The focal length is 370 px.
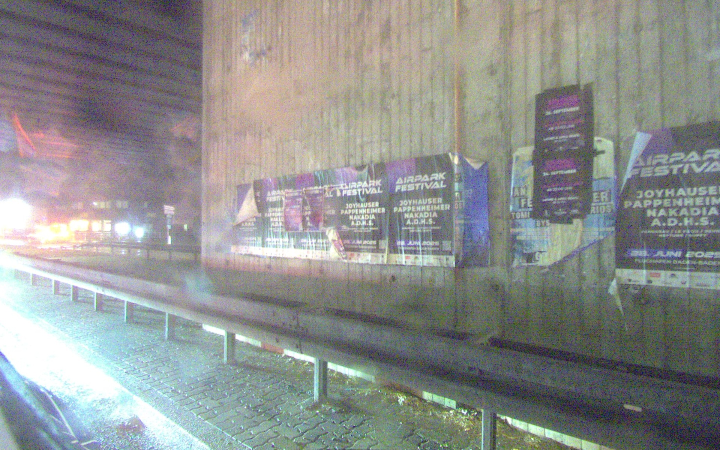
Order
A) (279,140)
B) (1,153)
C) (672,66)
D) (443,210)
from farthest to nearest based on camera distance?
(1,153), (279,140), (443,210), (672,66)

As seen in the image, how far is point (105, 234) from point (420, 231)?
66.8m

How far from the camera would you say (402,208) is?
9.99 ft

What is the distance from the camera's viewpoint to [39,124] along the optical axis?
12796 millimetres

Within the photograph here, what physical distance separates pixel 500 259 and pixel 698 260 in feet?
3.33

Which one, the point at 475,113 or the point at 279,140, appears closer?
the point at 475,113

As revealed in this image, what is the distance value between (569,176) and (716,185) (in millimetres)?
659

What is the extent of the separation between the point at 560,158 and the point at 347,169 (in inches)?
67.2

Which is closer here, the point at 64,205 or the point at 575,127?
the point at 575,127

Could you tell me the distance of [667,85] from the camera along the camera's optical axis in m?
2.01

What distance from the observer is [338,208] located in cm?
348

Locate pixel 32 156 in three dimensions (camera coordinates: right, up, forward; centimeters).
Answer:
(-1539, 313, 1786)

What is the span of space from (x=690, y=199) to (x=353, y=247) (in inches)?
90.0

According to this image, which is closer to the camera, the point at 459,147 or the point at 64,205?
the point at 459,147

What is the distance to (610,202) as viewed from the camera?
216cm

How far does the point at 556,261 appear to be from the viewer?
2.33m

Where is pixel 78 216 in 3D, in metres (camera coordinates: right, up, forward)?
(-43.80, 1.15, 59.45)

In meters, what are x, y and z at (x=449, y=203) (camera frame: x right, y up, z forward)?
(0.71, 0.15, 2.80)

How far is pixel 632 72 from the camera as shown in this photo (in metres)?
2.11

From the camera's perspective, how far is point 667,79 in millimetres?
2017

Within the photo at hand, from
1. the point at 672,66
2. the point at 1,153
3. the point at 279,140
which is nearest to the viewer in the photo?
the point at 672,66

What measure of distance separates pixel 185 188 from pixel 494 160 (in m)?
3.93

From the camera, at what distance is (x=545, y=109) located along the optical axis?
92.4 inches
